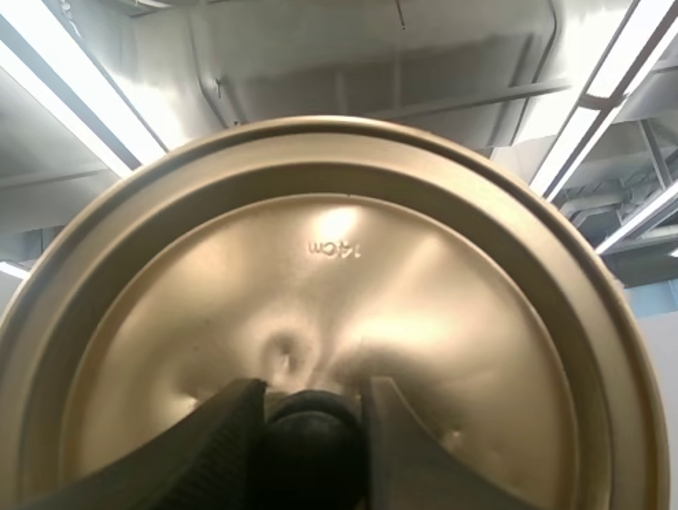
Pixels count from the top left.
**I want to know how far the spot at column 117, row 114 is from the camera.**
The camera is 1878 mm from the spot at column 117, row 114.

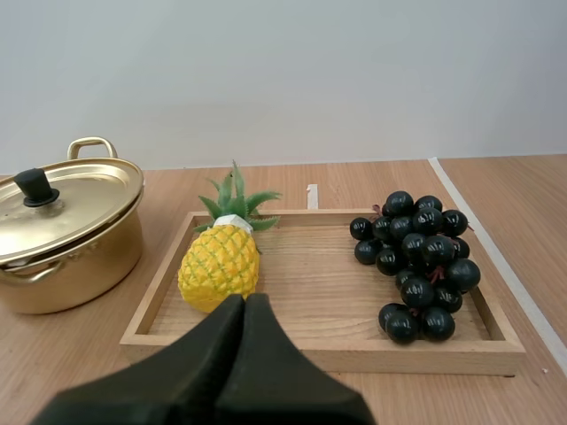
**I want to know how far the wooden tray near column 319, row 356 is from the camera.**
The camera is 223 mm from the wooden tray near column 319, row 356.

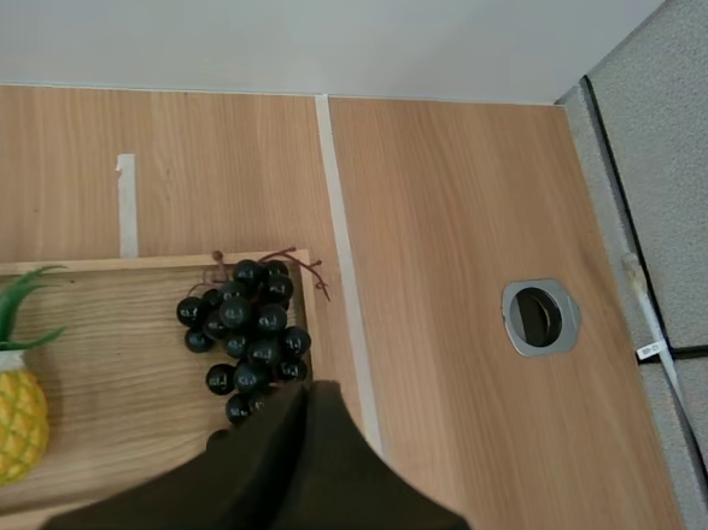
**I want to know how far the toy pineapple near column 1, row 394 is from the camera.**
The camera is 257 mm from the toy pineapple near column 1, row 394.

